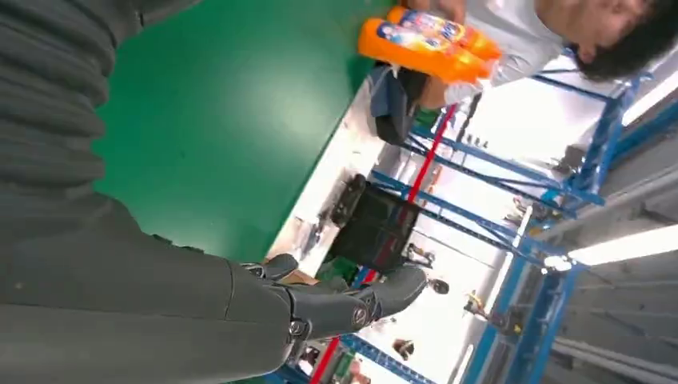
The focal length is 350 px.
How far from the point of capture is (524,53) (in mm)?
975

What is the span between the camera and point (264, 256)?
80.0cm

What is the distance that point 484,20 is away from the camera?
0.969 metres
